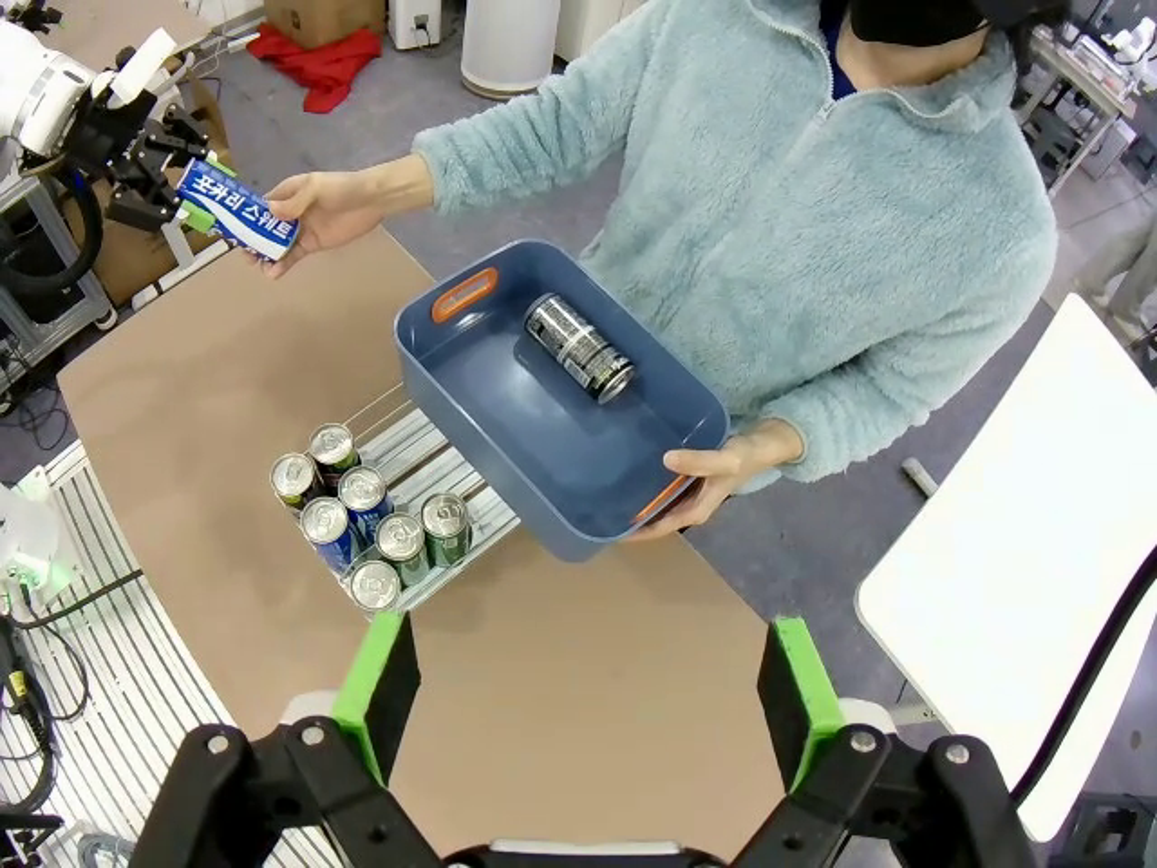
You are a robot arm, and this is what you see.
If the camera image were flipped horizontally, on which side of the green can seen at 443,510 would the blue can seen at 243,217 appear, left or right?
right
Which side should I shove the blue can seen at 243,217 from, left or right, so it slides out of the frame across the closer side edge?
right
